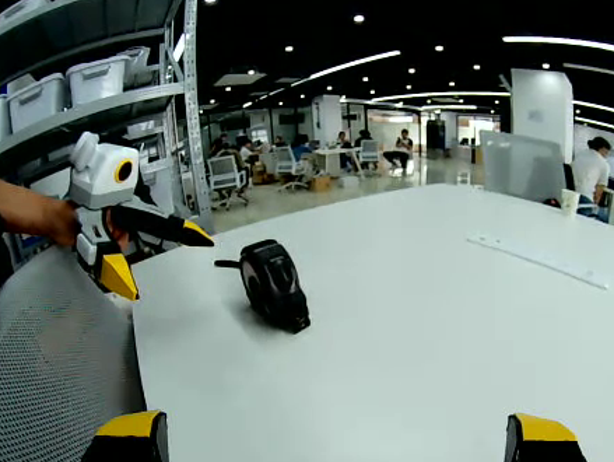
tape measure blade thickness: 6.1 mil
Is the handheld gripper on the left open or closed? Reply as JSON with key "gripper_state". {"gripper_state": "open"}
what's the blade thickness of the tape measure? The tape measure's blade thickness is 6.1 mil.
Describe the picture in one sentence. A black tape measure sits on a white table while a hand at the left holds a white gripper with black and yellow fingertips near it, with an office behind.
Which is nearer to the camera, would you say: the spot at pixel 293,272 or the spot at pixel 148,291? the spot at pixel 293,272
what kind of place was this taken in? It's an open-plan office with desks, chairs and people working in the background.
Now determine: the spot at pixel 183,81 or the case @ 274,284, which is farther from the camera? the spot at pixel 183,81
